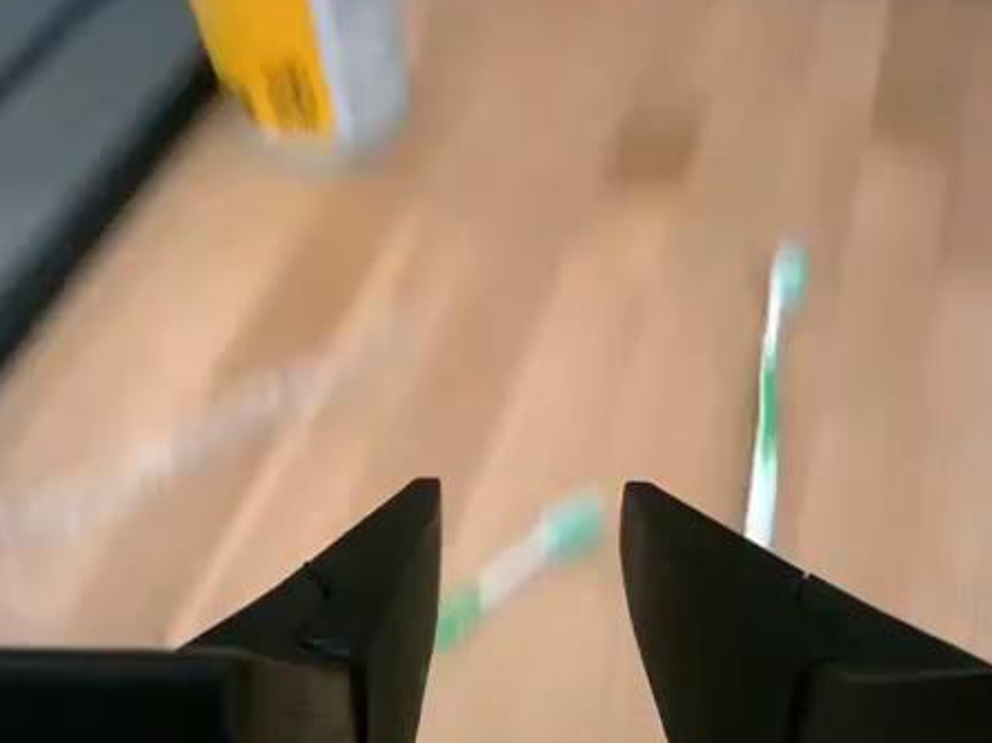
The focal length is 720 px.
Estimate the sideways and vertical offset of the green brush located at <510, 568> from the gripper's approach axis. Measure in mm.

Right: 10 mm, down: 124 mm.

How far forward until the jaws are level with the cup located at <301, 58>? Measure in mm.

297 mm.

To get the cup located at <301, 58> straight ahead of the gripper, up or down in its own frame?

Up.

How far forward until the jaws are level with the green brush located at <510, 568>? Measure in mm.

168 mm.

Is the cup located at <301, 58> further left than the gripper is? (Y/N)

Y.

